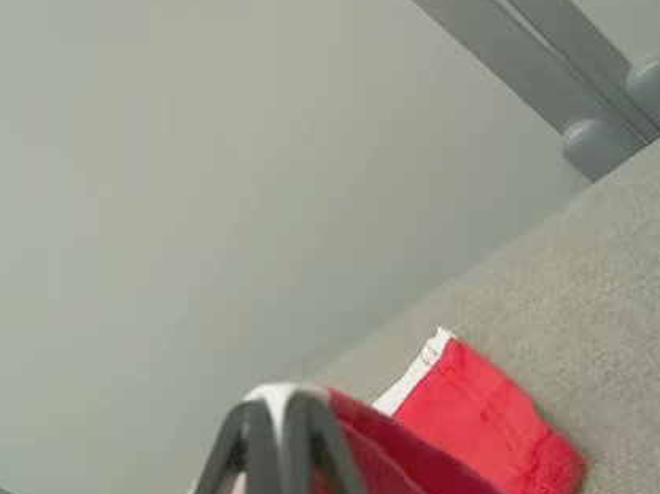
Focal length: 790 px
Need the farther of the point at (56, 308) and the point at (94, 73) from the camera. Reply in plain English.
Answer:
The point at (56, 308), I'd say.
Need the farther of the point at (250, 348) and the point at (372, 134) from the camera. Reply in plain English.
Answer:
The point at (250, 348), I'd say.
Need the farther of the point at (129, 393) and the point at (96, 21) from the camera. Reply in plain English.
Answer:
The point at (129, 393), I'd say.
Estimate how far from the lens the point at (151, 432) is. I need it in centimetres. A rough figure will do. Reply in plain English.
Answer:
The camera is 98 cm from the point at (151, 432).
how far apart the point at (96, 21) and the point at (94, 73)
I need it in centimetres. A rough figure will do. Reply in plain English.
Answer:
Estimated: 5 cm.
